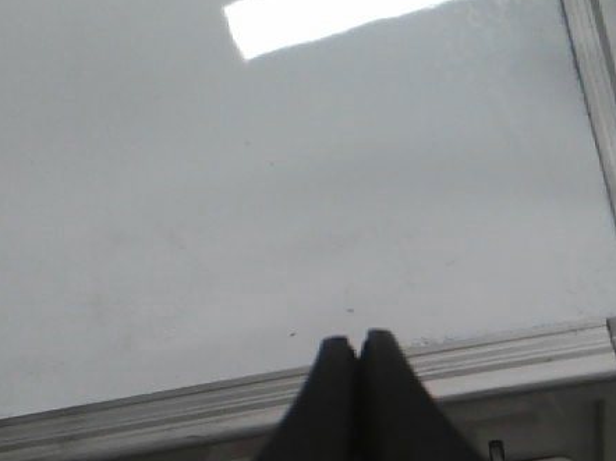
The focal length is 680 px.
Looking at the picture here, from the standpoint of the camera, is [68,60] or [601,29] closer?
[601,29]

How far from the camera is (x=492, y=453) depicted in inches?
13.48

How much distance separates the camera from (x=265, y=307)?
249mm

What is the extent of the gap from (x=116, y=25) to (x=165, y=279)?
4.09 inches

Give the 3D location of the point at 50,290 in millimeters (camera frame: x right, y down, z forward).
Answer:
(-95, 22, 265)

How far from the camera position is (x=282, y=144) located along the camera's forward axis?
258 millimetres

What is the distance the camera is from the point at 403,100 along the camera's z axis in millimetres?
252

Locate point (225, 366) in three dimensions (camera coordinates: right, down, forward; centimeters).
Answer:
(-2.9, 4.8, 24.8)

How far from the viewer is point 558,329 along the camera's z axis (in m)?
0.23

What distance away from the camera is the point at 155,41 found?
0.897 ft

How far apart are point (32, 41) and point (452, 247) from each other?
185 mm

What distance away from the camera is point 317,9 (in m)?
0.27

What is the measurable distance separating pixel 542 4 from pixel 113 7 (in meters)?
0.17

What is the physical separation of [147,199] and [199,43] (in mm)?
65

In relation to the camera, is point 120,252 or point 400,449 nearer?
point 400,449

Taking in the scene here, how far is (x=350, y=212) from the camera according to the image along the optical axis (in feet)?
0.82

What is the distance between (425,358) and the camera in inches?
9.19

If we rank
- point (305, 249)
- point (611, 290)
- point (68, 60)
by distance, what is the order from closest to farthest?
point (611, 290), point (305, 249), point (68, 60)

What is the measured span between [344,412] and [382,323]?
15.3cm

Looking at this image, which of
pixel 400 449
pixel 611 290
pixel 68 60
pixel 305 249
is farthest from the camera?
pixel 68 60

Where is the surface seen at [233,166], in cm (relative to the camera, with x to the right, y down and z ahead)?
(-2.8, -2.4, 26.0)

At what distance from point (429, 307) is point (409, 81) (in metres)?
0.09

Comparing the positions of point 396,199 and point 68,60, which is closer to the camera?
point 396,199
